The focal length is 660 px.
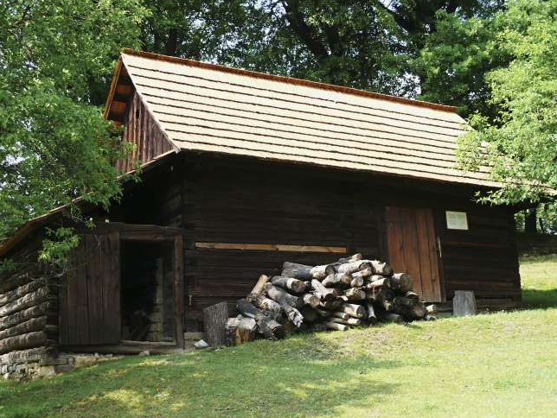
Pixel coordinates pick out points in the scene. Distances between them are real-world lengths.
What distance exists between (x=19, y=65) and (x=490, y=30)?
2239 cm

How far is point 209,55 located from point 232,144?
67.5 ft

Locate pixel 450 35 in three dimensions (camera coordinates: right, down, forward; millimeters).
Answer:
(7251, -7321, 28080)

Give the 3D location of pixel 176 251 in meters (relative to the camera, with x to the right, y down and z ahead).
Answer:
(-1.89, 0.80, 12.29)

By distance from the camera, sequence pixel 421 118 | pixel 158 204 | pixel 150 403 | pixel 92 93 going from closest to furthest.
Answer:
pixel 150 403
pixel 158 204
pixel 421 118
pixel 92 93

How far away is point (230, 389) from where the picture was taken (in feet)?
28.1

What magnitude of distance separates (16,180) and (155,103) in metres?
4.30

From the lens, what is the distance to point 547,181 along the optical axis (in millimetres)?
13936

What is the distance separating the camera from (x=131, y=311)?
14488mm

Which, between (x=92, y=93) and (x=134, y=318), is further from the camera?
(x=92, y=93)

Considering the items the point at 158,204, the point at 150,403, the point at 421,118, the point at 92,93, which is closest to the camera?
the point at 150,403

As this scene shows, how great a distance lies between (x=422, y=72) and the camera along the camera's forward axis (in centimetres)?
2897

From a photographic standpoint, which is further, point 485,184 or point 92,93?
point 92,93

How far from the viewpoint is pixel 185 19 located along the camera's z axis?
95.7ft

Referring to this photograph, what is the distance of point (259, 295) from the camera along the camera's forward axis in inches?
492

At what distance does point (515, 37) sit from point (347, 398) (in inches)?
414

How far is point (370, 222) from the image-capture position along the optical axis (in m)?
14.8

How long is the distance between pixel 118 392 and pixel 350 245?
6953 millimetres

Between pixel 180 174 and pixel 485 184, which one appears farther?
pixel 485 184

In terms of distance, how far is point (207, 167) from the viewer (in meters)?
12.4

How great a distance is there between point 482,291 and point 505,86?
5.05 meters

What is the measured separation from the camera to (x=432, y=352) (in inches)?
426

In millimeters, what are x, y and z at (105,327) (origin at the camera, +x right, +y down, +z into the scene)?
(-3008, 2063, 11413)
